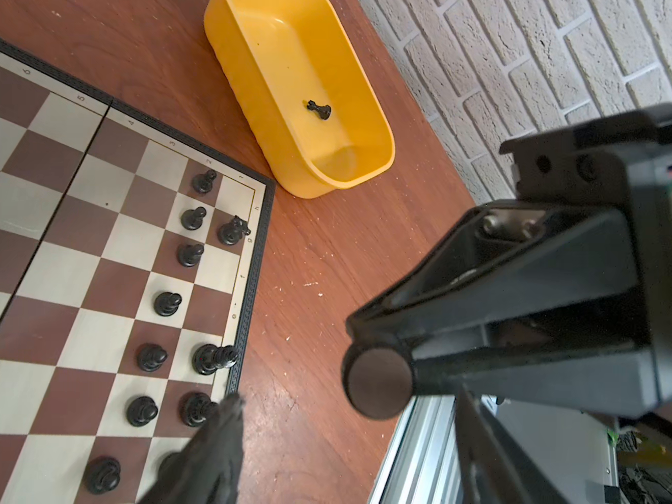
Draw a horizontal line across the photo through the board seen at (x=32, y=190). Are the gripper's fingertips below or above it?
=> Below
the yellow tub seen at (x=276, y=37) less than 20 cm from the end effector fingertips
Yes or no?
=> No
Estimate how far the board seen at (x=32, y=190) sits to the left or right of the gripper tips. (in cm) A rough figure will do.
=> 20 cm to the left
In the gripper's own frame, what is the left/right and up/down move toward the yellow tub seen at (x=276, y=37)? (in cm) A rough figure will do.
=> 9 cm to the left, 8 cm up
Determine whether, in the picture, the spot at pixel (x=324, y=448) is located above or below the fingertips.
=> Below
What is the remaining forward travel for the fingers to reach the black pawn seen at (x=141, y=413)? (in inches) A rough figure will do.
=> 3 in
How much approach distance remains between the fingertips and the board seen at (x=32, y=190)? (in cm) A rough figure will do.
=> 14 cm
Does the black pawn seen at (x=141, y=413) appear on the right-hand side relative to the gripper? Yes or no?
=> No
